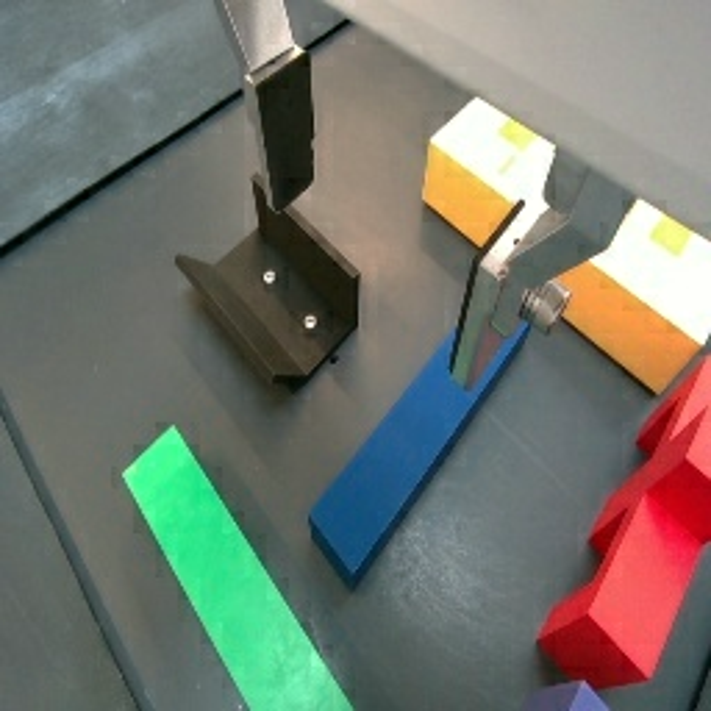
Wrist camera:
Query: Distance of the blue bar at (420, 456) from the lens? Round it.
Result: About 27 cm.
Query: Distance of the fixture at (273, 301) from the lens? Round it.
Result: About 36 cm.
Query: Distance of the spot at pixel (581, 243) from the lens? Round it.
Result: About 9 cm.
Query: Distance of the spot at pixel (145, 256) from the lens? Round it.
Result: About 39 cm.
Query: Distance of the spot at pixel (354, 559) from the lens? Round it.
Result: About 24 cm.
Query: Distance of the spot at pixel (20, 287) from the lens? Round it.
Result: About 37 cm.
